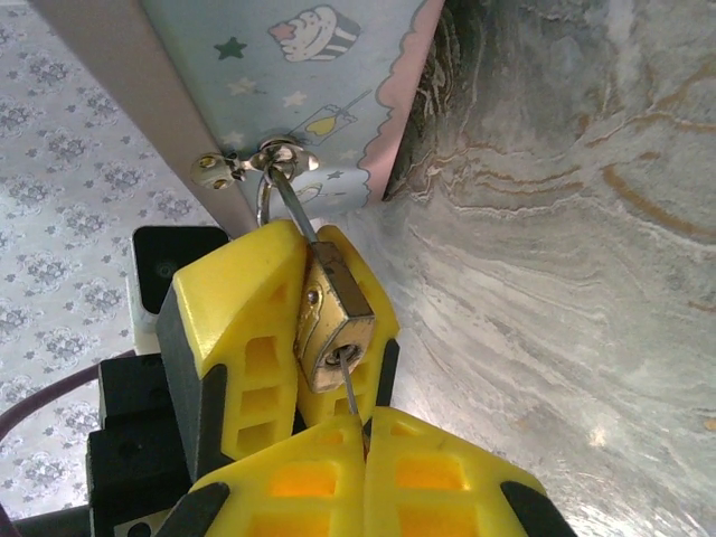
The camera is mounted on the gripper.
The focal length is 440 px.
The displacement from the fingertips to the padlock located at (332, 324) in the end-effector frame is 0.7 cm to the left, 2.1 cm up and 1.1 cm forward.
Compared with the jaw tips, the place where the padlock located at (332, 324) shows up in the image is higher.
